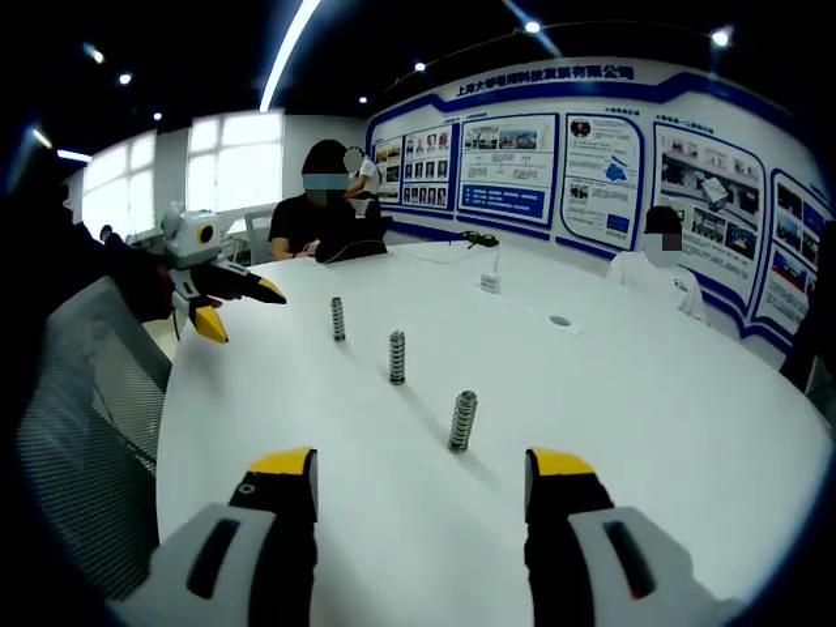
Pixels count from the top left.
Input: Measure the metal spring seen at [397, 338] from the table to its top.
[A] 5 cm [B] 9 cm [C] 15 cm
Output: [A]
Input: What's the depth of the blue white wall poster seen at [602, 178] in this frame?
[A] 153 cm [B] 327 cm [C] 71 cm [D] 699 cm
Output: [A]
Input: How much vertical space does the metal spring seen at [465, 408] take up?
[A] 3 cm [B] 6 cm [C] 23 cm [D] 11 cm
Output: [B]
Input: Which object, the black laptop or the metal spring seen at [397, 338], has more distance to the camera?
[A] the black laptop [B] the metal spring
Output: [A]
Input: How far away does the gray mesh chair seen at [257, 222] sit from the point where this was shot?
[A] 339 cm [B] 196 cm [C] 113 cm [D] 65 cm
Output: [C]
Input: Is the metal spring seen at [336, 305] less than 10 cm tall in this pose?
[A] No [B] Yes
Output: [B]
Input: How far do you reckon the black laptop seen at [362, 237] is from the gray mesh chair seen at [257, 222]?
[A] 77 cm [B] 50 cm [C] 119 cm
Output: [A]
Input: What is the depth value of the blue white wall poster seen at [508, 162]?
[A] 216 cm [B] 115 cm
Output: [A]
